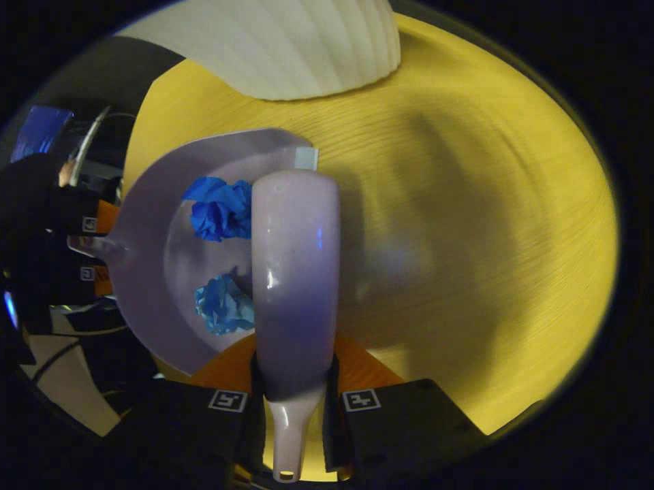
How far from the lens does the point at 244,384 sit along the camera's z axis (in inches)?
2.79

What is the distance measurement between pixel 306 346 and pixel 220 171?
183 millimetres

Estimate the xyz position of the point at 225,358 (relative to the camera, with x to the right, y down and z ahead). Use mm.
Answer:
(-50, 68, 90)

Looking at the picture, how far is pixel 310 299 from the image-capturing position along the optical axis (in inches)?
3.26

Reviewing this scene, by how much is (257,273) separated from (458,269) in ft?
0.43

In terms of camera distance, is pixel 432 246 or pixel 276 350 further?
pixel 432 246

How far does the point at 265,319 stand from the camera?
0.08m

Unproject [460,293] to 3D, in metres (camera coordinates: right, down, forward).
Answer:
(0.096, 0.037, 0.131)

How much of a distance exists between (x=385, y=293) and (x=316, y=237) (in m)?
0.09

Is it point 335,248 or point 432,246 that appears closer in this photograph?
point 335,248

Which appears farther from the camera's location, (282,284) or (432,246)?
(432,246)

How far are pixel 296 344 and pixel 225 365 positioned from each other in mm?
41

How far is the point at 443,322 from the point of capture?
5.27 inches

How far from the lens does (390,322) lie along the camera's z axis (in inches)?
5.66

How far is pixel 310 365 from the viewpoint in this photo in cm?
8.4

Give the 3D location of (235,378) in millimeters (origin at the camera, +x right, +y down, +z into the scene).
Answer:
(-38, 69, 75)

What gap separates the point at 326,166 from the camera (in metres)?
0.15

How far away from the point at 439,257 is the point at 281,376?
12.5cm

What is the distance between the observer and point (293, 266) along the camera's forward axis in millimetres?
81

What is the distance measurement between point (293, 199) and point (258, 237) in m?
0.02

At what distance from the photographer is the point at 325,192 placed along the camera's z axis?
3.35 inches
